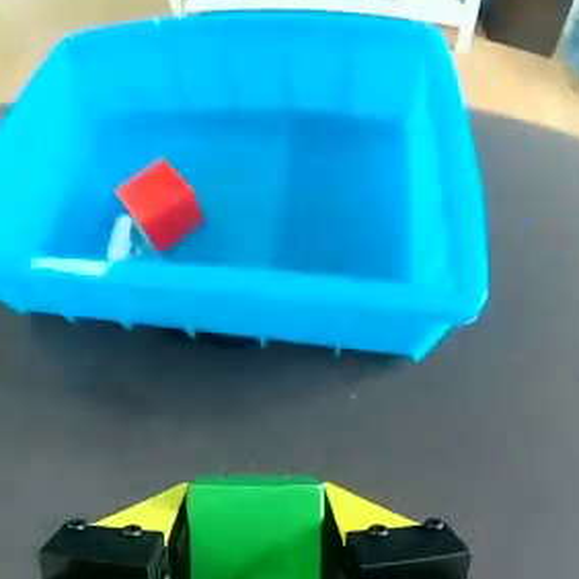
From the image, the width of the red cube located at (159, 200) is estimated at 3.0 cm.
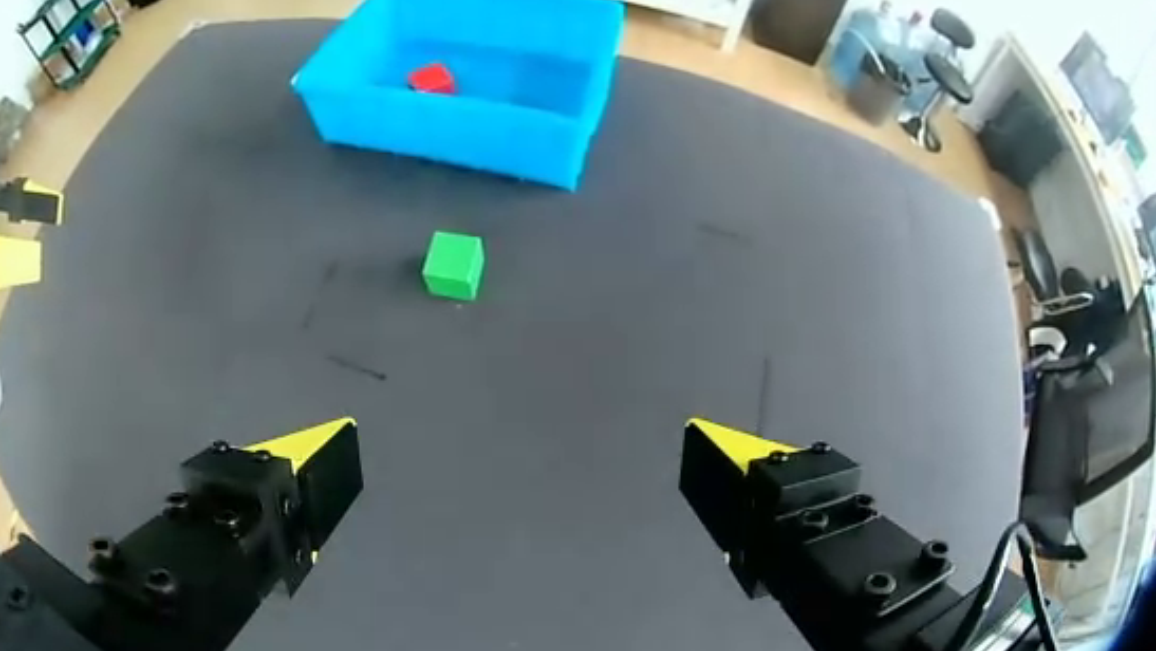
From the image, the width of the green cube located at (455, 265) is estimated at 3.5 cm.
